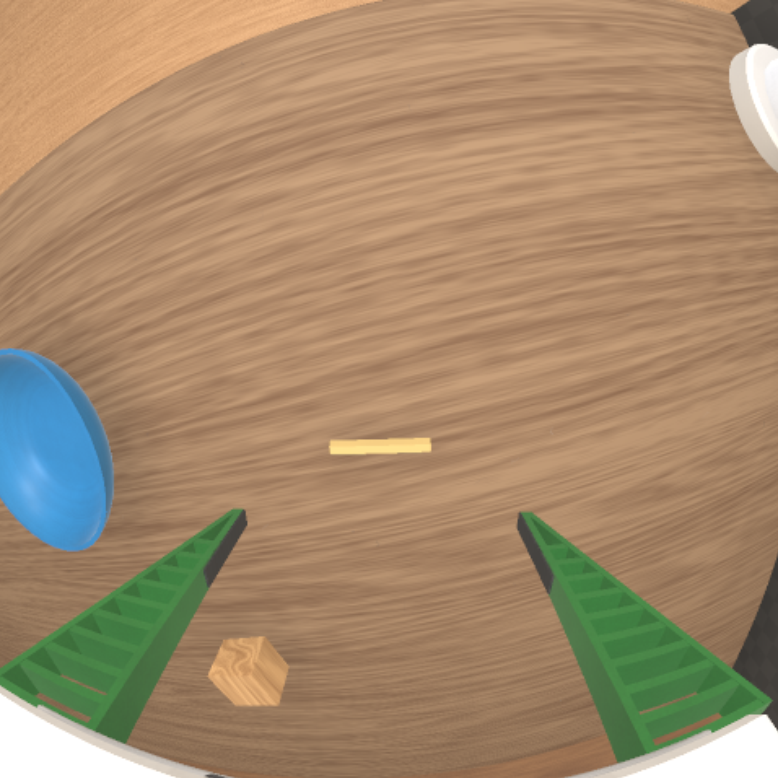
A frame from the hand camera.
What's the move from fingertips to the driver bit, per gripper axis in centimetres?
Roughly 0.2 centimetres left, 0.7 centimetres up and 5.7 centimetres forward.
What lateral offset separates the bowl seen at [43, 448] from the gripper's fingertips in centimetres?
Maybe 22.8 centimetres left.
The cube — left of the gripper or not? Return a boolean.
True
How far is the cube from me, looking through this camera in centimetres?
Roughly 20.8 centimetres from the viewpoint.
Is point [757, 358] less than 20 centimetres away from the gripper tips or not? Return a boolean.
False
